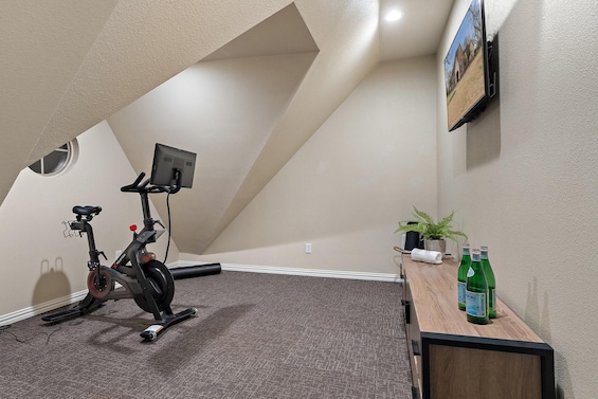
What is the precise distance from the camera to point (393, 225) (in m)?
3.86

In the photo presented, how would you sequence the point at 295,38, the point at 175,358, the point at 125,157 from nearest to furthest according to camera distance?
the point at 175,358
the point at 295,38
the point at 125,157

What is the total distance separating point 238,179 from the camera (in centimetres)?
359

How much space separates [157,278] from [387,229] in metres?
2.65

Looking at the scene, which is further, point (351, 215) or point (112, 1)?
point (351, 215)

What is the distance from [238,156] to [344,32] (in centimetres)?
160

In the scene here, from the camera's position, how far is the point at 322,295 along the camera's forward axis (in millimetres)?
3294

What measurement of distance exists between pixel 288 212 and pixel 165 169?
6.63 ft

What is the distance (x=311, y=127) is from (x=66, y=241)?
2954 millimetres

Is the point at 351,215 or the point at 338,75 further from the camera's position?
the point at 351,215

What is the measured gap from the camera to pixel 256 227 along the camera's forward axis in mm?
4366

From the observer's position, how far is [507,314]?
132 cm

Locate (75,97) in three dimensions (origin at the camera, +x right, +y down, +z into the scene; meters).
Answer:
(-1.01, -0.46, 1.36)

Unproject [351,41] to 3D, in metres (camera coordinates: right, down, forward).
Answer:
(0.48, -1.45, 2.87)

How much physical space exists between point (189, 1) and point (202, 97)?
1.77 meters

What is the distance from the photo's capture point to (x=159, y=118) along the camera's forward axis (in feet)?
10.8

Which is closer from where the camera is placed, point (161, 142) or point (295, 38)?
point (295, 38)

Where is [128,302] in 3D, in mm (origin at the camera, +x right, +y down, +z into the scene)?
(-1753, 1052, 3121)

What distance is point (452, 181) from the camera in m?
2.72

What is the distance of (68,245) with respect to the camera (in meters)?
3.07

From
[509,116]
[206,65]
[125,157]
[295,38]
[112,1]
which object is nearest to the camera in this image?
[112,1]

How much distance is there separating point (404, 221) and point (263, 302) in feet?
6.31

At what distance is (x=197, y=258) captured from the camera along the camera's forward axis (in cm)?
467
